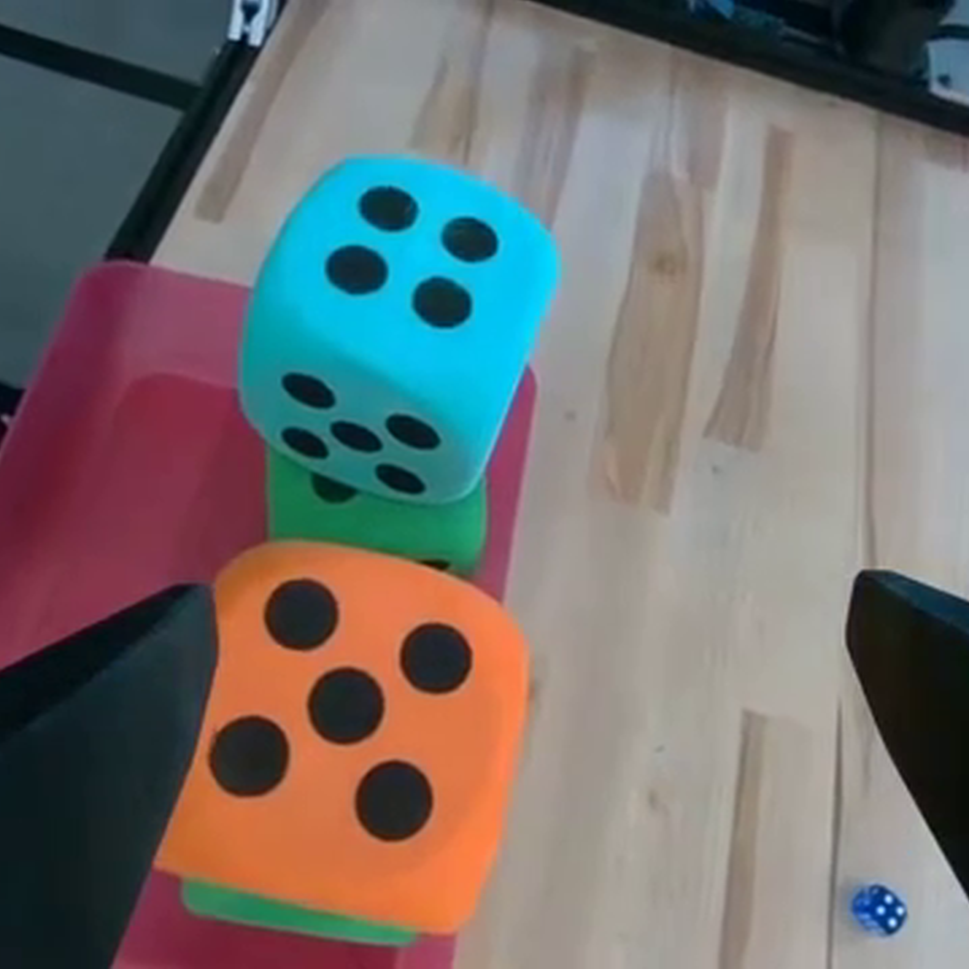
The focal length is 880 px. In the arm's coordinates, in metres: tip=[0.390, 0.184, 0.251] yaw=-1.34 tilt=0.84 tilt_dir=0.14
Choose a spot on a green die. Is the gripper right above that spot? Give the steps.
Green die: pixel (322, 511)
Spot straight below the gripper: (473, 765)
Offset right in the picture ≈ -0.044 m
Offset up in the picture ≈ 0.096 m
Picture right, in the arm's axes = (cos(yaw), sin(yaw)) = (cos(-1.34), sin(-1.34)) = (0.229, -0.973)
Picture up, in the arm's axes = (-sin(yaw), cos(yaw)) = (0.973, 0.229)
Move = offset right · picture right + offset up · picture up = -0.044 · (0.229, -0.973) + 0.096 · (0.973, 0.229) = (0.083, 0.065) m
New position = tip + move = (0.390, 0.184) + (0.083, 0.065) = (0.473, 0.249) m
Distance to move = √(0.083² + 0.065²) = 0.105 m
Lined up (within 0.02 m)? 0.105 ≥ 0.02, so no
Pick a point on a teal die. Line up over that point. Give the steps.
Teal die: pixel (406, 282)
Spot straight below the gripper: (473, 765)
Offset right in the picture ≈ -0.020 m
Offset up in the picture ≈ 0.129 m
Picture right, in the arm's axes = (cos(yaw), sin(yaw)) = (cos(-1.34), sin(-1.34)) = (0.229, -0.973)
Picture up, in the arm's axes = (-sin(yaw), cos(yaw)) = (0.973, 0.229)
Move = offset right · picture right + offset up · picture up = -0.020 · (0.229, -0.973) + 0.129 · (0.973, 0.229) = (0.121, 0.049) m
New position = tip + move = (0.390, 0.184) + (0.121, 0.049) = (0.511, 0.233) m
Distance to move = √(0.121² + 0.049²) = 0.131 m
Already lined up (within 0.02 m)? 0.131 ≥ 0.02, so no
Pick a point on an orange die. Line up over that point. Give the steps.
Orange die: pixel (341, 808)
Spot straight below the gripper: (473, 765)
Offset right in the picture ≈ -0.028 m
Offset up in the picture ≈ -0.010 m
Picture right, in the arm's axes = (cos(yaw), sin(yaw)) = (cos(-1.34), sin(-1.34)) = (0.229, -0.973)
Picture up, in the arm's axes = (-sin(yaw), cos(yaw)) = (0.973, 0.229)
Move = offset right · picture right + offset up · picture up = -0.028 · (0.229, -0.973) + (-0.010) · (0.973, 0.229) = (-0.016, 0.025) m
New position = tip + move = (0.390, 0.184) + (-0.016, 0.025) = (0.374, 0.209) m
Distance to move = √((-0.016)² + 0.025²) = 0.030 m
Already lined up (within 0.02 m)? 0.030 ≥ 0.02, so no
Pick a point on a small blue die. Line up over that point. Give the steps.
Small blue die: pixel (881, 910)
Spot straight below the gripper: (473, 765)
Offset right in the picture ≈ 0.180 m
Offset up in the picture ≈ -0.025 m
Picture right, in the arm's axes = (cos(yaw), sin(yaw)) = (cos(-1.34), sin(-1.34)) = (0.229, -0.973)
Picture up, in the arm's axes = (-sin(yaw), cos(yaw)) = (0.973, 0.229)
Move = offset right · picture right + offset up · picture up = 0.180 · (0.229, -0.973) + (-0.025) · (0.973, 0.229) = (0.017, -0.181) m
New position = tip + move = (0.390, 0.184) + (0.017, -0.181) = (0.407, 0.003) m
Distance to move = √(0.017² + (-0.181)²) = 0.182 m
Already lined up (within 0.02 m)? 0.182 ≥ 0.02, so no
